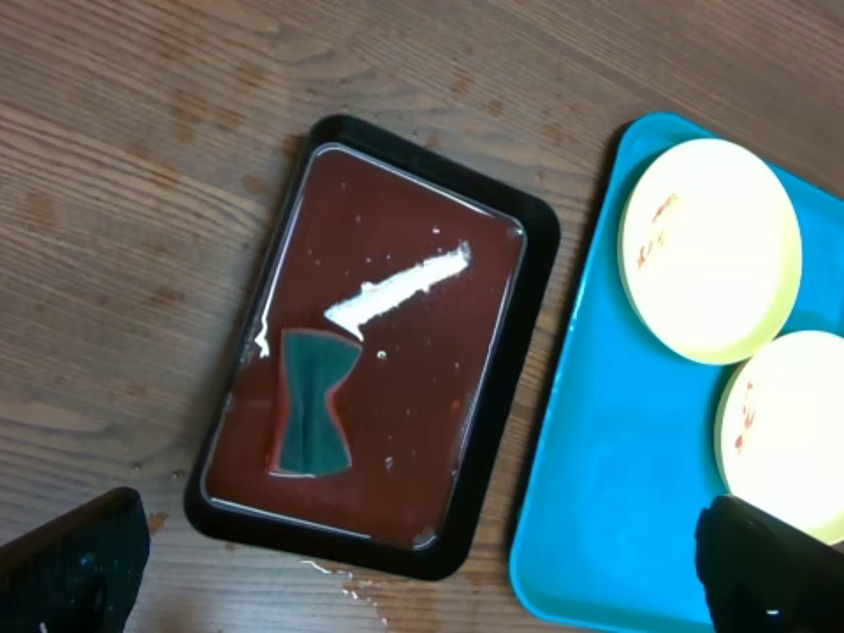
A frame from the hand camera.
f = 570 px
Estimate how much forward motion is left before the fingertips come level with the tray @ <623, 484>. That'd be 0.289 m.
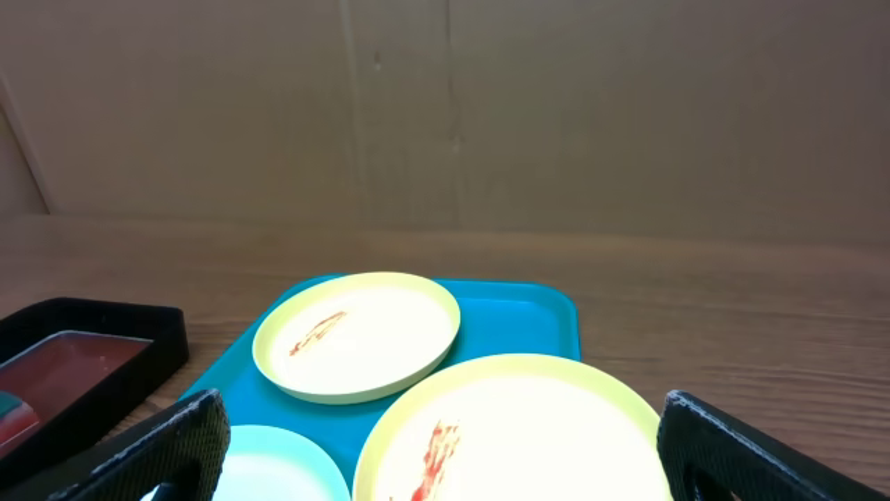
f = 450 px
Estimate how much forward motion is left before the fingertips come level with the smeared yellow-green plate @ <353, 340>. That'd be 0.276 m.
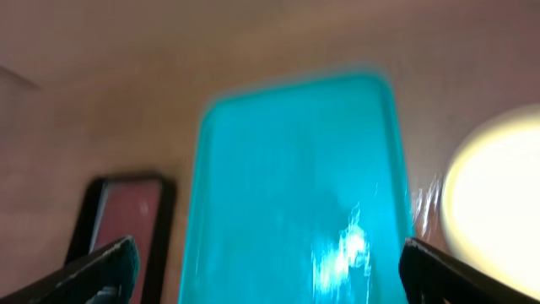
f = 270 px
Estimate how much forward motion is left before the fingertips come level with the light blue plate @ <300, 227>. That'd be 0.216 m.
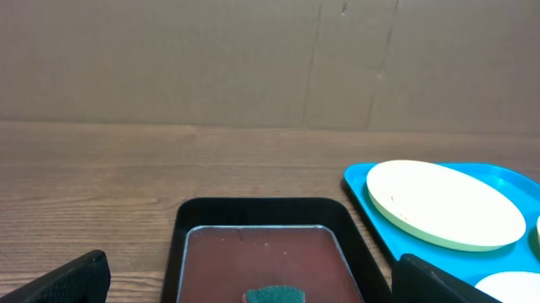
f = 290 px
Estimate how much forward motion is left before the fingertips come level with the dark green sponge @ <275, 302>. That'd be 0.092 m.
